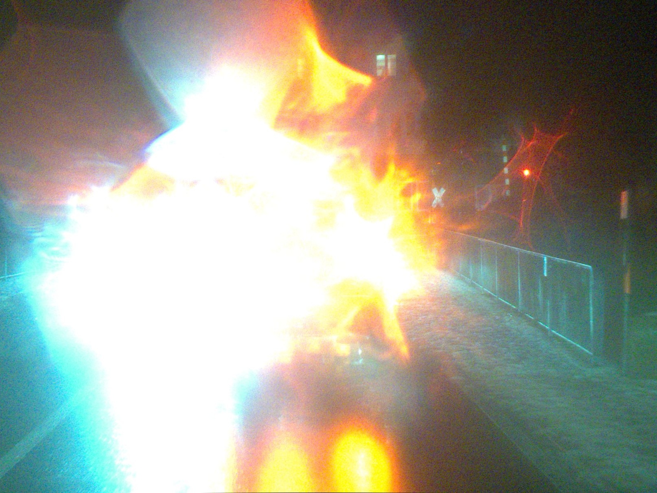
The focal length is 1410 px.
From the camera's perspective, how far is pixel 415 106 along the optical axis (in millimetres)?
72299

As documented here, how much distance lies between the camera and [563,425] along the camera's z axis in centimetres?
1001

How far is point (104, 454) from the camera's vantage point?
29.2 feet

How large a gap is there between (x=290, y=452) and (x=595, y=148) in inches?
780

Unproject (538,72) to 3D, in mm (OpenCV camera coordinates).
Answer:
(5075, -4177, 34053)

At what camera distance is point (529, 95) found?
1371 inches

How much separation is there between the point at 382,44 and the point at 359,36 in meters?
1.24

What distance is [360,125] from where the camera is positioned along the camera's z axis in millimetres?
72976

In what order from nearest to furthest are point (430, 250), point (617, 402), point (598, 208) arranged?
point (617, 402), point (598, 208), point (430, 250)

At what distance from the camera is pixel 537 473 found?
323 inches

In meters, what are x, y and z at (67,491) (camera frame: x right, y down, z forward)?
(-1.44, 1.34, 7.73)

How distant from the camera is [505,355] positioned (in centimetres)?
1433

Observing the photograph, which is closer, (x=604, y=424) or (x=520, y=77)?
(x=604, y=424)

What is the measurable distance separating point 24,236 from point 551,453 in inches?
962

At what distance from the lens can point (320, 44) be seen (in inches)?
2874

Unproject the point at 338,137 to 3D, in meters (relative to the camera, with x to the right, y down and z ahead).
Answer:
(0.51, -5.65, 73.22)

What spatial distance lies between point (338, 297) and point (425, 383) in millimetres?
1212

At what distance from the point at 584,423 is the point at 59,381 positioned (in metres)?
5.20

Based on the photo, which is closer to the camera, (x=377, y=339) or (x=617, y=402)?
(x=617, y=402)

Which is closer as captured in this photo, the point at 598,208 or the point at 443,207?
the point at 598,208

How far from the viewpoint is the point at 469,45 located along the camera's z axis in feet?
111

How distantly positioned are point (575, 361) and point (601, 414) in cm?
334

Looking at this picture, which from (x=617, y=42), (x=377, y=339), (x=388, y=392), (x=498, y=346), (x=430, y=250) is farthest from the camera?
(x=430, y=250)
